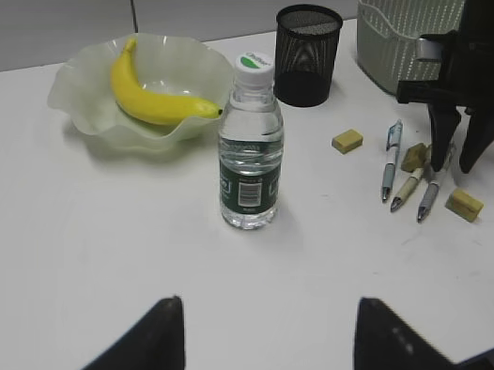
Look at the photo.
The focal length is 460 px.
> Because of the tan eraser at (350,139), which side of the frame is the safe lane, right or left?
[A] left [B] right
A
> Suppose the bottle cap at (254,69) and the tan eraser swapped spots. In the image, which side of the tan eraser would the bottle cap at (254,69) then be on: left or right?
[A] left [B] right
B
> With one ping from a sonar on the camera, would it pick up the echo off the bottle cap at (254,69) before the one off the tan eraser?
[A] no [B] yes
B
